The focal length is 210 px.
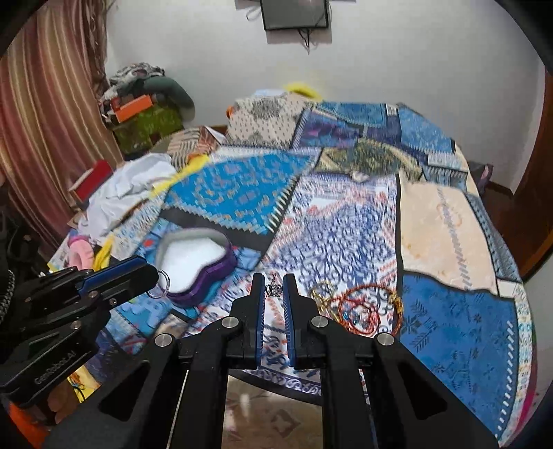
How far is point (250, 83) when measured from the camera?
1257 millimetres

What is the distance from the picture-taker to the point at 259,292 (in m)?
0.100

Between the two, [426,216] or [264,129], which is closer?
[426,216]

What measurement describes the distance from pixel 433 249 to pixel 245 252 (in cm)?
23.9

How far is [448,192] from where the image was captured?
11.16 inches

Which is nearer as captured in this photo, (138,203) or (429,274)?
(429,274)

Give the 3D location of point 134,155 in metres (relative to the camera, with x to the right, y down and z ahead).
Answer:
(-1.115, -0.601, 1.433)

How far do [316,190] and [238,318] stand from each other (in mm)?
280

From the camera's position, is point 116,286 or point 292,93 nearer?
point 116,286

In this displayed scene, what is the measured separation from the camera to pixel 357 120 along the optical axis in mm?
620

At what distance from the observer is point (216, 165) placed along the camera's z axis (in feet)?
1.309

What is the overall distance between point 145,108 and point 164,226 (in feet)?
4.586

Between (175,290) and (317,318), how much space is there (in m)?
0.179

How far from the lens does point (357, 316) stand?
0.514 ft

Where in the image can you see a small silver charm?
[274, 289]

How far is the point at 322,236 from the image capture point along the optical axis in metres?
0.218

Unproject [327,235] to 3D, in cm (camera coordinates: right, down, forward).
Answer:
(6.0, 0.7, 21.7)

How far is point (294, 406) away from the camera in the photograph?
0.101 m
